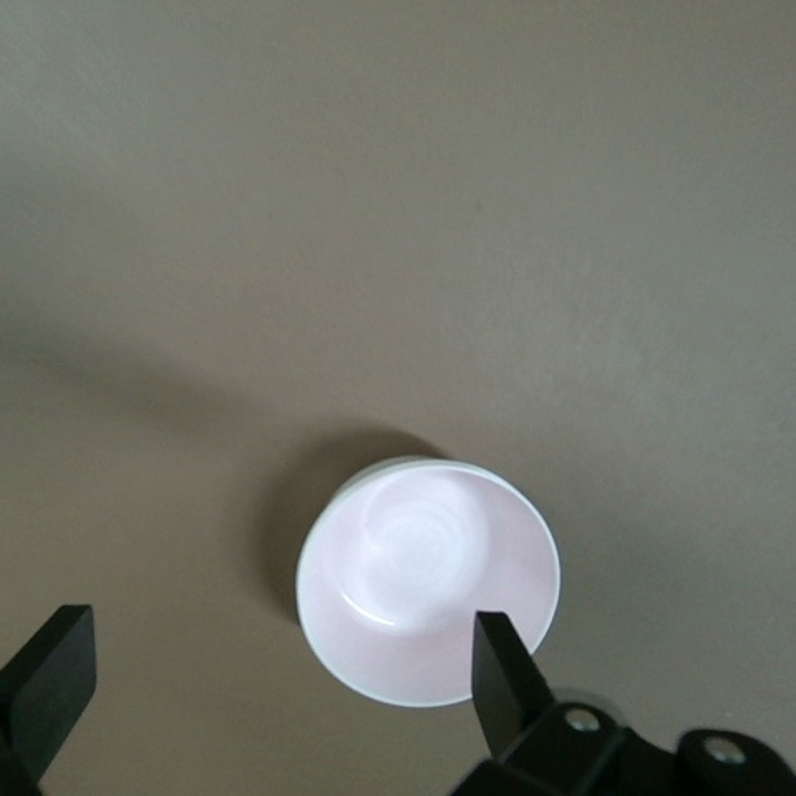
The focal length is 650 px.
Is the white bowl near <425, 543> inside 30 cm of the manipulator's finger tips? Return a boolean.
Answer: True
